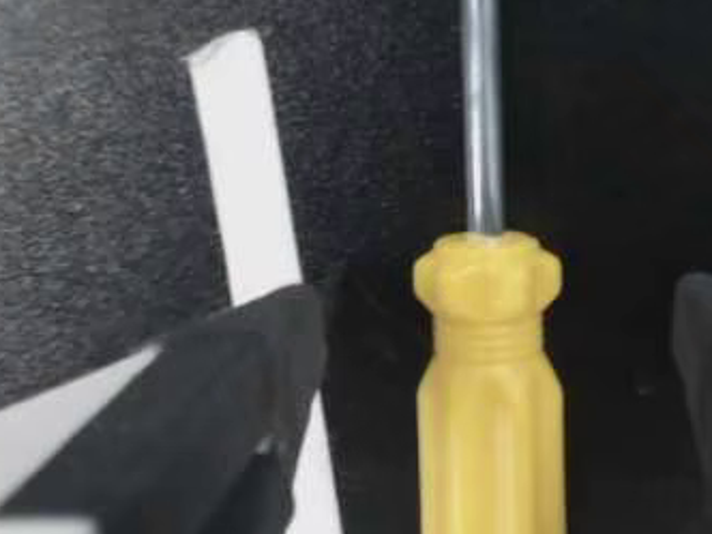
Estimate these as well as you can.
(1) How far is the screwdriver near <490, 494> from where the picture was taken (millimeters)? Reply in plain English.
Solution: About 133 mm.
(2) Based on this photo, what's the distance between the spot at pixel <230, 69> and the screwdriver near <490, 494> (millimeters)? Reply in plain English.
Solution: That's roughly 55 mm.
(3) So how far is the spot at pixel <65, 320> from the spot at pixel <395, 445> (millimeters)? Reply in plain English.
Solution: Around 41 mm, point to point.
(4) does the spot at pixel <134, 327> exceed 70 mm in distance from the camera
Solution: yes
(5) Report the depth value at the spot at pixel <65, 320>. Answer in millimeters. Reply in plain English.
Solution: Maybe 163 mm.
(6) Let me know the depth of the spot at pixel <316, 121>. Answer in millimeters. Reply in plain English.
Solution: Somewhere near 153 mm.
